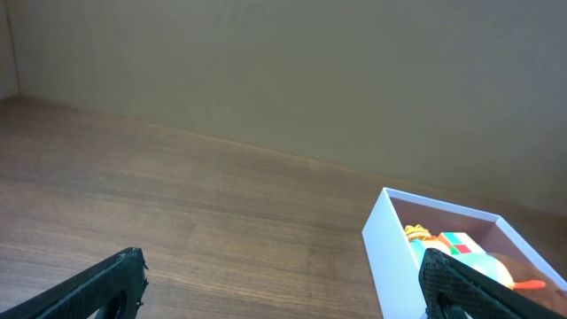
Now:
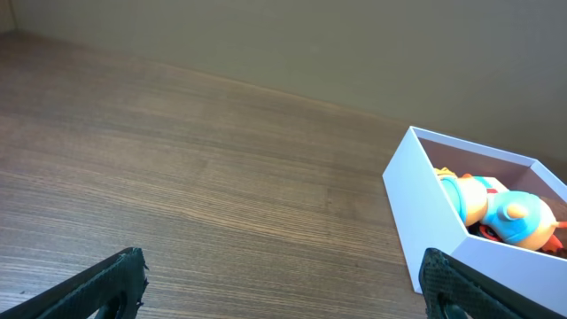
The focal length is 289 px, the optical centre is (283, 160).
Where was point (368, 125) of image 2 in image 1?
[348, 180]
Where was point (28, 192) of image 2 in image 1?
[20, 263]
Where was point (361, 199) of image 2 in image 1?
[342, 258]
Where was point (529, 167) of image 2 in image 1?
[494, 222]
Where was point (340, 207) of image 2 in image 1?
[321, 267]
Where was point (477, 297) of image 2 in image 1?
on the gripper
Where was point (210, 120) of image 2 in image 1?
[199, 180]
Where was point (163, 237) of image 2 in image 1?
[151, 305]
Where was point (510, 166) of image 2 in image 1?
[477, 222]
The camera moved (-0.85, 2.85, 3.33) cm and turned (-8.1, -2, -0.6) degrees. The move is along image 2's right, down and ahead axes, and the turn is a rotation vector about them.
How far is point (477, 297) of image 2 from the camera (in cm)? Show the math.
In image 1: it moves with the camera, so can't triangulate
Depth by eye ~ 6.7 cm
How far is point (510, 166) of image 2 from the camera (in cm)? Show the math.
In image 1: (477, 222)
Lens distortion: small
Without the rotation = (477, 222) rotated by (8.1, 2, 0.6) degrees = (487, 183)
Disparity in x = 487 - 510 = -23 px
Pixels from centre = 487 - 283 = 204 px
Depth = (focal length * move right - pixels from centre * move ahead) / disparity = (289 * (-0.85) - 204 * 3.33) / (-23) = (-245.65 - 679.32) / (-23) = -924.97 / (-23) = 40.2 cm
